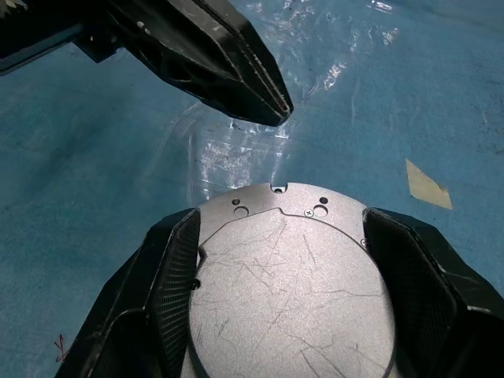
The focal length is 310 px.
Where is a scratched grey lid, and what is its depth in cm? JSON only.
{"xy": [291, 302], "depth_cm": 8.0}
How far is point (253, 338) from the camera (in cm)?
7.5
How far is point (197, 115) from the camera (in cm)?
17.9
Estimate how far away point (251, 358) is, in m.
0.07
